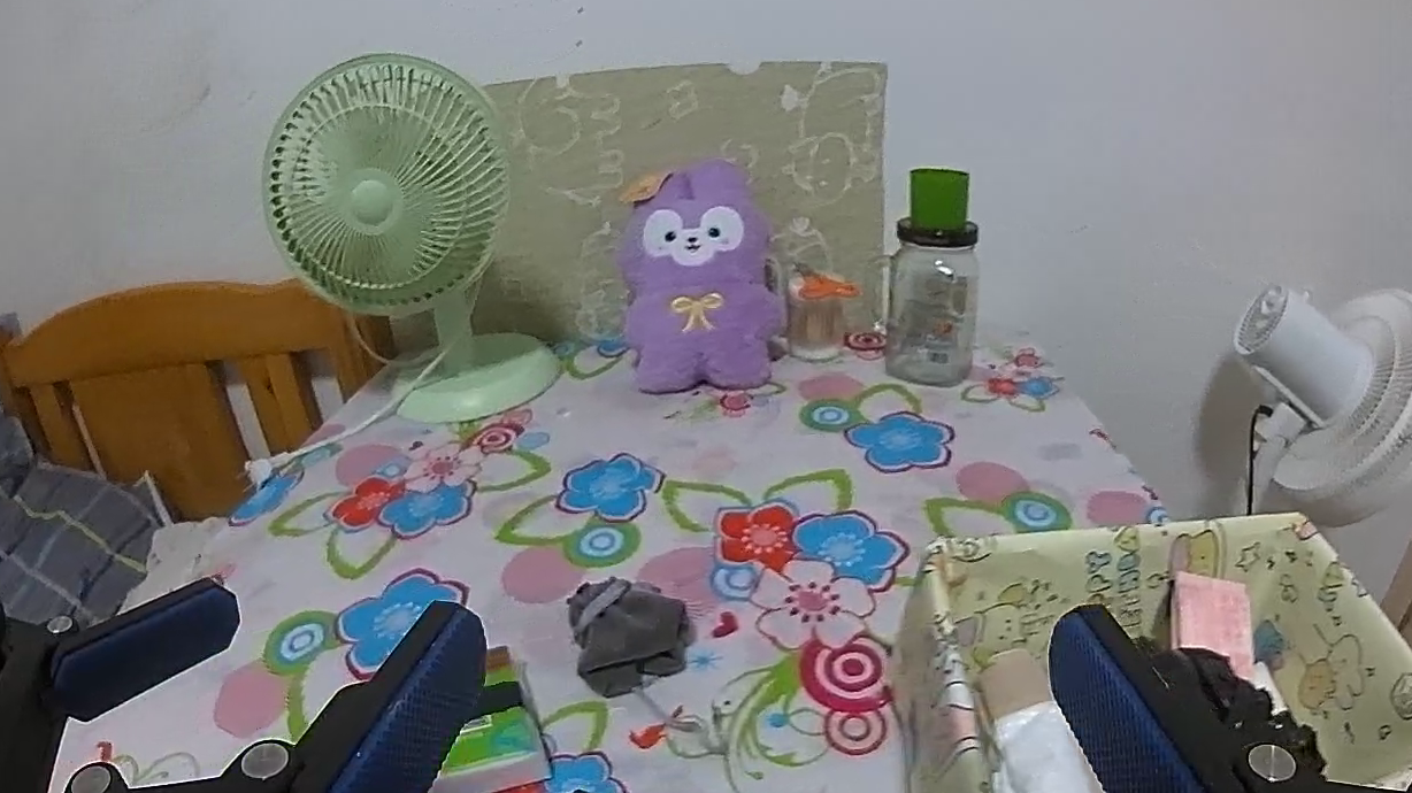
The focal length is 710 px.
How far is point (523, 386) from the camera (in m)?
0.627
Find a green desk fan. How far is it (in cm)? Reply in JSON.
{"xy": [384, 186], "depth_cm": 45.2}
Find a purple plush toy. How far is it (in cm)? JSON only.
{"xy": [704, 312], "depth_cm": 60.3}
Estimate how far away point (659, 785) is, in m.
0.276
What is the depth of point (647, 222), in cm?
63.1
